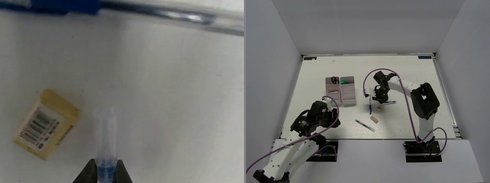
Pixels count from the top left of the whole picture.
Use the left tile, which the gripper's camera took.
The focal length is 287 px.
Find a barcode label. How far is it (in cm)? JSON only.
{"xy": [47, 132], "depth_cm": 15.0}
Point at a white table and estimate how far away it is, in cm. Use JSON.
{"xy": [235, 137], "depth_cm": 15.7}
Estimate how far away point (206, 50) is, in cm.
13.4
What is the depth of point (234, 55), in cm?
13.5
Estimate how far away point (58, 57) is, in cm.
14.0
